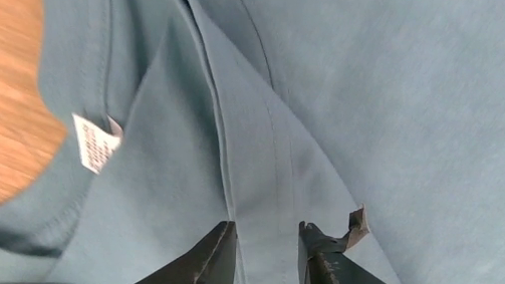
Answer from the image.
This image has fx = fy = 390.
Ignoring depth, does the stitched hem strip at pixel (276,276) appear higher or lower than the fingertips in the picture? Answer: lower
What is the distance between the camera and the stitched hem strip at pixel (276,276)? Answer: 6.7 inches
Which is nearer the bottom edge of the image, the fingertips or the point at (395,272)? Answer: the point at (395,272)
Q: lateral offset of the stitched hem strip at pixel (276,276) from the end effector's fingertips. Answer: 0.2 inches to the right
